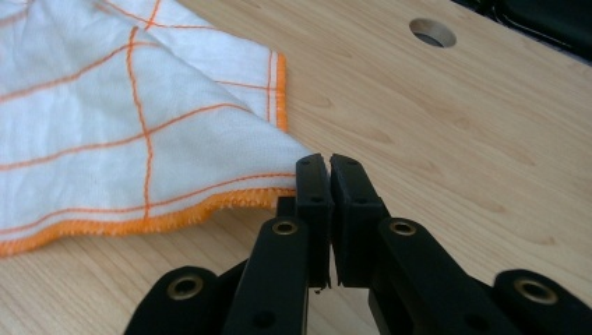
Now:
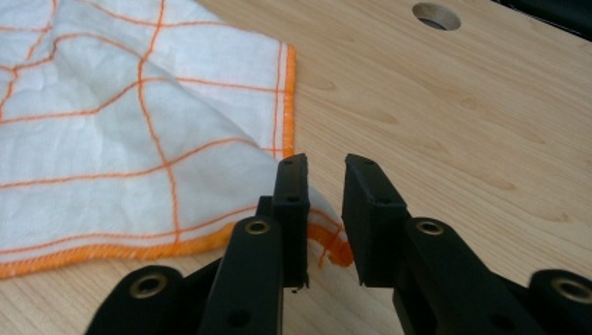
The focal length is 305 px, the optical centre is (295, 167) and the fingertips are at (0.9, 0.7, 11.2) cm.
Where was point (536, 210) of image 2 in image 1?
[525, 232]
